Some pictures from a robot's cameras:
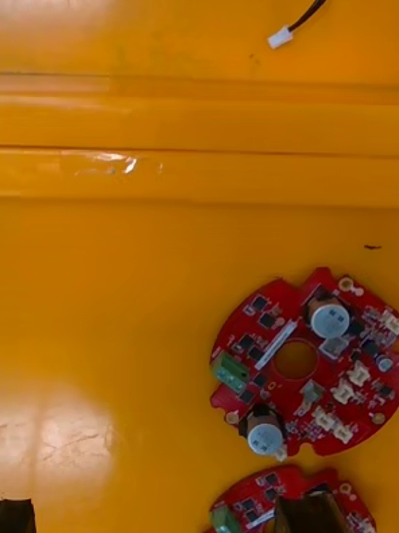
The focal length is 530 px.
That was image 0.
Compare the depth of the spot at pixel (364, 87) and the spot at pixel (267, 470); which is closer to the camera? I'd say the spot at pixel (364, 87).
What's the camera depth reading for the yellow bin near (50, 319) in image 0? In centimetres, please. Close to 24.1 centimetres.
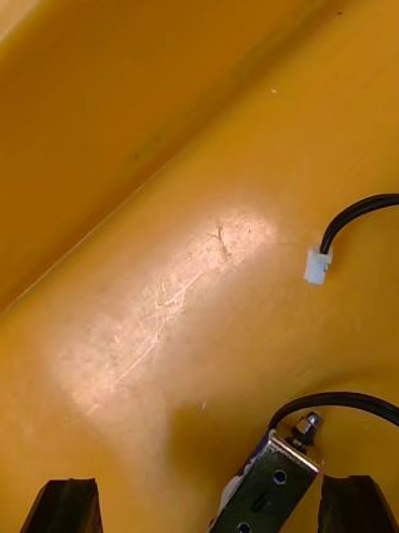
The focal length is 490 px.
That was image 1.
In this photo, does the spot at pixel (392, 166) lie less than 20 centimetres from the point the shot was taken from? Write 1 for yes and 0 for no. 1
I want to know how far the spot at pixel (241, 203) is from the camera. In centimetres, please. The spot at pixel (241, 203) sits about 13.0 centimetres away.
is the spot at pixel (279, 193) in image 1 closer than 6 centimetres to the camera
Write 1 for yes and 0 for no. 0
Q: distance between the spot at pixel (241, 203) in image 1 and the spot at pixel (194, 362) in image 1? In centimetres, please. 4.4 centimetres
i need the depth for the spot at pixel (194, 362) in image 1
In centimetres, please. I'd estimate 13.3 centimetres.
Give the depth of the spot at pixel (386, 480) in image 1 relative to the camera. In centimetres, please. Roughly 12.0 centimetres.
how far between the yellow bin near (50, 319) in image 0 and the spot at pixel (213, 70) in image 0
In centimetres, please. Looks like 13.0 centimetres.
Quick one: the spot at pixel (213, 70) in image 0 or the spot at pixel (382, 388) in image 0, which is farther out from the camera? The spot at pixel (382, 388) in image 0 is further away.
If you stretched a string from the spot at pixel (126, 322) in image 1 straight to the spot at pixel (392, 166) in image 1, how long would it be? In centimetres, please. About 8.1 centimetres apart.
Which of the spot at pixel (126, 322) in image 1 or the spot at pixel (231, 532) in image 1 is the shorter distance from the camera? Going with the spot at pixel (231, 532) in image 1.
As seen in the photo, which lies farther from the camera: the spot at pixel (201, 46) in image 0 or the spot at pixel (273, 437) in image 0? My answer is the spot at pixel (273, 437) in image 0.
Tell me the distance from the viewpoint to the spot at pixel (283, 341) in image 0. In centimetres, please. 25.0 centimetres from the camera.
